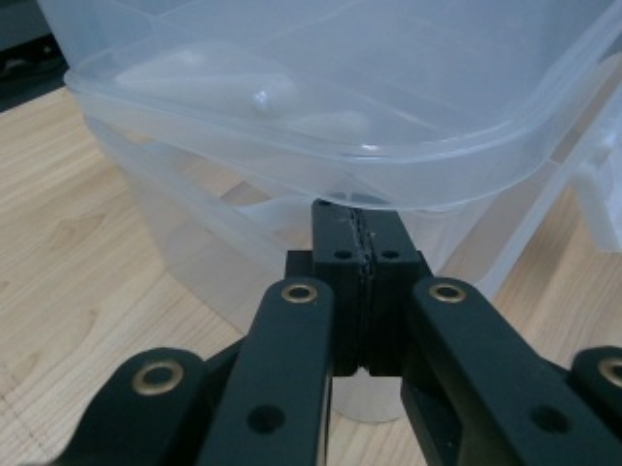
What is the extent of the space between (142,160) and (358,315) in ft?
0.41

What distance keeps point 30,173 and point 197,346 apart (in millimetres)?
204

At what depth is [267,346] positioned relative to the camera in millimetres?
64

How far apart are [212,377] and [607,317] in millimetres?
238

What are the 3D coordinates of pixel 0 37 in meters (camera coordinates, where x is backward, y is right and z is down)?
(-1.351, -0.986, -0.622)

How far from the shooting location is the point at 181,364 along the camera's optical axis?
6.2 cm

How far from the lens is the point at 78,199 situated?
11.58 inches

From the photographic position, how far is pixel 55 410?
196 mm

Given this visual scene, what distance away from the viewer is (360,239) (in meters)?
0.10

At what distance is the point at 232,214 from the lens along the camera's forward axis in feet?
0.48

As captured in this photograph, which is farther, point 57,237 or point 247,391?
point 57,237

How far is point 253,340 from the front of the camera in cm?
6.5

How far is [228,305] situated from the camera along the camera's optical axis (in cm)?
21.9

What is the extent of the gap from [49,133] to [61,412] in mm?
247

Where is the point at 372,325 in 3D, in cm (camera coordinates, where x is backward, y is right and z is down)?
(-8.7, 1.3, 1.9)

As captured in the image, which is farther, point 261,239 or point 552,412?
point 261,239

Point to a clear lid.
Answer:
(374, 107)

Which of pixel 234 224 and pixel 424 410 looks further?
pixel 234 224
